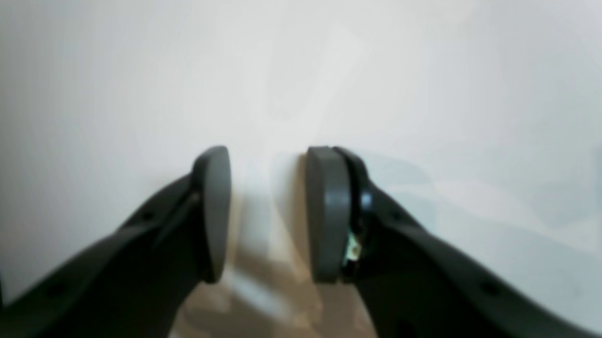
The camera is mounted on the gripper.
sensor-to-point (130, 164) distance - 17.4 cm
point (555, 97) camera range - 9.5 cm
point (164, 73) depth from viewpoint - 15.0 cm
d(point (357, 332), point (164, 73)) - 14.4 cm
